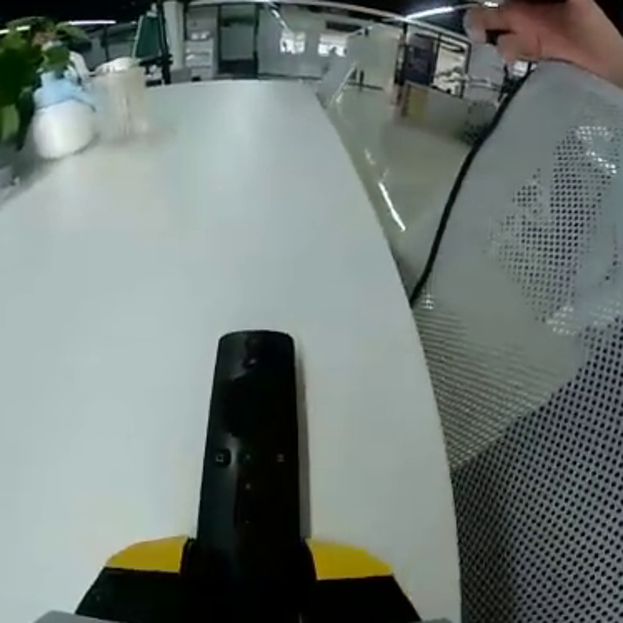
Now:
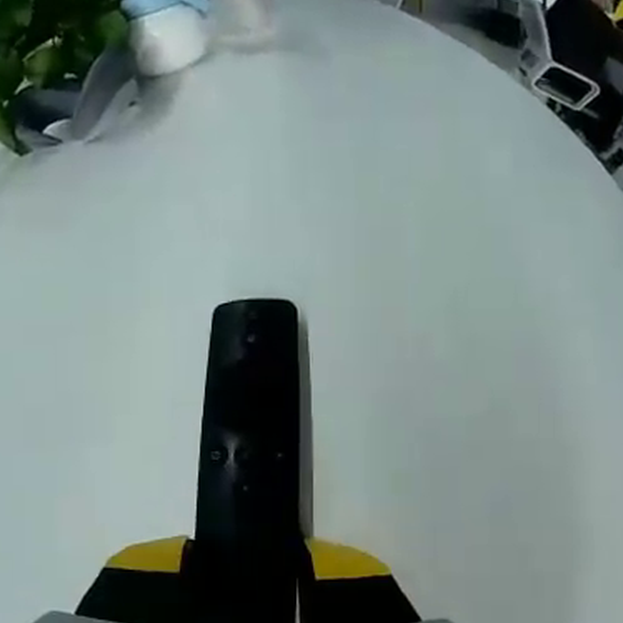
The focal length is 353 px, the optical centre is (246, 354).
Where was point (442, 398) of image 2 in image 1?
out of view
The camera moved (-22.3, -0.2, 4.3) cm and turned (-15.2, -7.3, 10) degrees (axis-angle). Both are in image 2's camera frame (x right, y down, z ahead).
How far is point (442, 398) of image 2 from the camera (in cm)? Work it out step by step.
Match in image 1: out of view, so can't triangulate
Depth by eye ~ 13.8 cm
